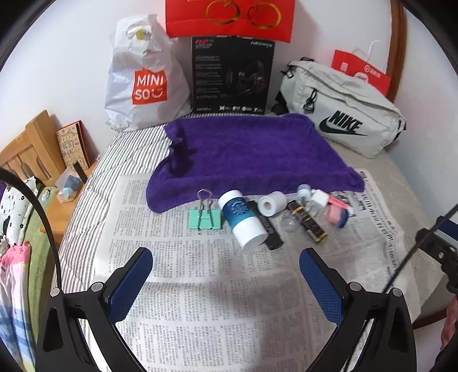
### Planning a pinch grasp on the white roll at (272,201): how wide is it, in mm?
~28 mm.

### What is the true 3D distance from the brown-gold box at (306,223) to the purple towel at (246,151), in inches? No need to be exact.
~7 in.

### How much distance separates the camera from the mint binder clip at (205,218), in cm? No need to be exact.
~23 cm.

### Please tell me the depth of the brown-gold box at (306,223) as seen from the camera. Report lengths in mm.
~233 mm.

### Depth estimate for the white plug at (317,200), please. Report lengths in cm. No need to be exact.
~24 cm.

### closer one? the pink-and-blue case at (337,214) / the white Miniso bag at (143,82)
The pink-and-blue case.

